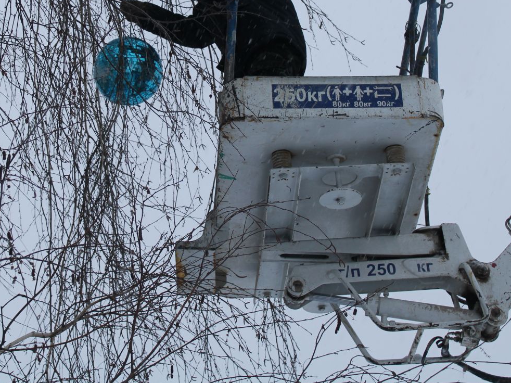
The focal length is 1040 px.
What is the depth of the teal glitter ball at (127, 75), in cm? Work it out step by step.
Edge pixels: (93, 71), (162, 70)
True size ≈ 27.9 cm
Size in pixels = sqrt((162 - 93)^2 + (71 - 70)^2) = 69 px
Distance = focal length * true size / size in pixels = 1040 * 27.9 / 69 = 420.5 cm
